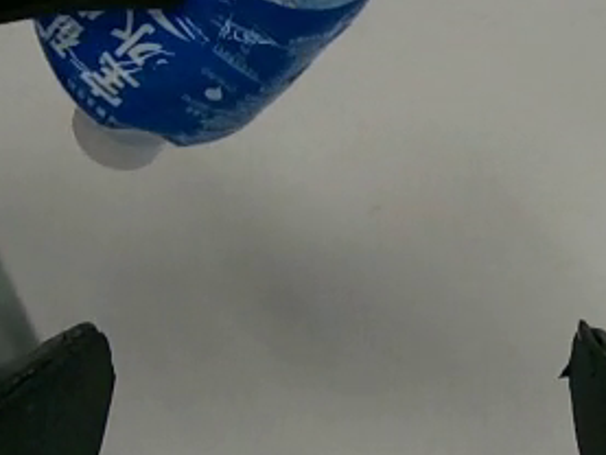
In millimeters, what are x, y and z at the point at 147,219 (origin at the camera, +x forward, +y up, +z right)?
(508, 4, -89)

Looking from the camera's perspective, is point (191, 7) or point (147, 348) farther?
point (147, 348)

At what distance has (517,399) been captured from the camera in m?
0.37

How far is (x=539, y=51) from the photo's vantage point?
0.42 meters

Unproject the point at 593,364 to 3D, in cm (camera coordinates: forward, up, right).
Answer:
(13.2, -2.2, 4.6)

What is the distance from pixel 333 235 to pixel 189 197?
0.325ft

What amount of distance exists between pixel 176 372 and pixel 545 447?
0.20 meters

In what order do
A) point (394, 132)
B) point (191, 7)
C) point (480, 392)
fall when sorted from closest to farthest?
1. point (191, 7)
2. point (480, 392)
3. point (394, 132)

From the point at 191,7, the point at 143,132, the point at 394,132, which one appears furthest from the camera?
the point at 394,132

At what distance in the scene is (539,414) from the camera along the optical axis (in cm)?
36.5

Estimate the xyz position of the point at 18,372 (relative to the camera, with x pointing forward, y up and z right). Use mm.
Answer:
(120, -20, -38)

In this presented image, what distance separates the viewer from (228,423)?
1.434 feet

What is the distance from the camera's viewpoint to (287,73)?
21.6 cm

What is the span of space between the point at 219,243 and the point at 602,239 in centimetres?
20.7

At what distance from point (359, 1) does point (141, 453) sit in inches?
12.52

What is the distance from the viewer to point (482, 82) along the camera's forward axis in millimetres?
435

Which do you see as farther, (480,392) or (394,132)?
(394,132)

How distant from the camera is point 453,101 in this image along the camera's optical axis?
1.439 ft

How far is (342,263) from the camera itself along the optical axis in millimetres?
438

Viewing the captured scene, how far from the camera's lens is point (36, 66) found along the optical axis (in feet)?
1.97

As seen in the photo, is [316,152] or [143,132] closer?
[143,132]

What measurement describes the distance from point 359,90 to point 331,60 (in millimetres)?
30

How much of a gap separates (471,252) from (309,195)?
99 millimetres
